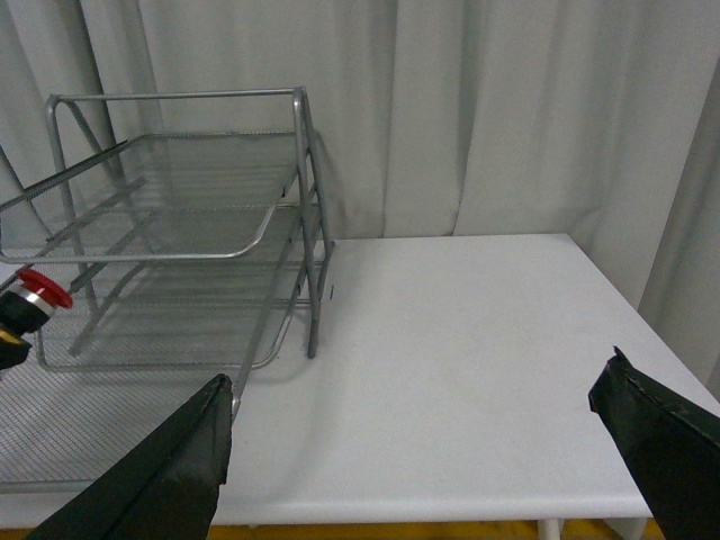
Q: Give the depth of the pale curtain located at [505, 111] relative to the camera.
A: 60.6 centimetres
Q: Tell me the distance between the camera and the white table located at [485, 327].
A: 53.1 centimetres
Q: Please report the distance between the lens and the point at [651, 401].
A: 8.1 centimetres
